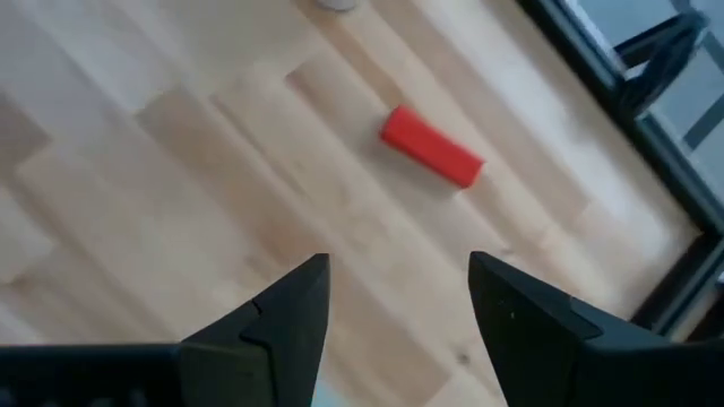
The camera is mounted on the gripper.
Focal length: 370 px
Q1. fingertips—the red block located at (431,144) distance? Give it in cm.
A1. roughly 17.6cm

